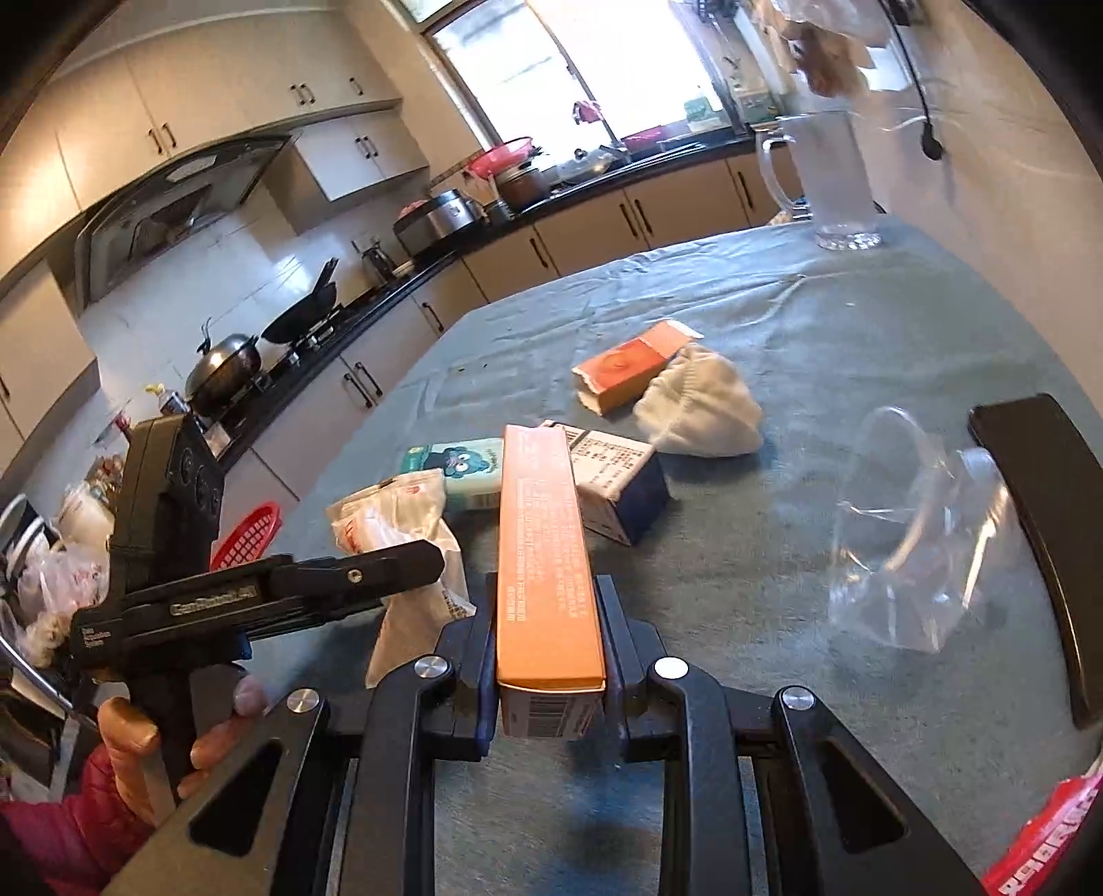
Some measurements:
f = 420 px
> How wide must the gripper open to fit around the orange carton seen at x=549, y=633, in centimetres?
about 2.3 cm
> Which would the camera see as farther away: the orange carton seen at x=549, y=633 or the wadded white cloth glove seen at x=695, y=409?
the wadded white cloth glove
